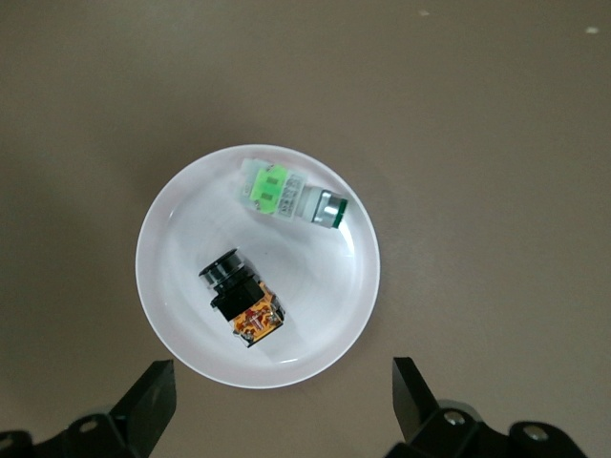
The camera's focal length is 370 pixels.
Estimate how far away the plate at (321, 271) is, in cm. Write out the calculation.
True size: about 18.5 cm
Edges: (136, 266), (379, 266)
Size in the image = 379 - 136 = 243 px
Depth = focal length * true size / size in the image = 370 * 18.5 / 243 = 28.2 cm
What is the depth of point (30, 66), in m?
0.293
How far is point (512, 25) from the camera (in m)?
0.283
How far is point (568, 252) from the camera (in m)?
0.289
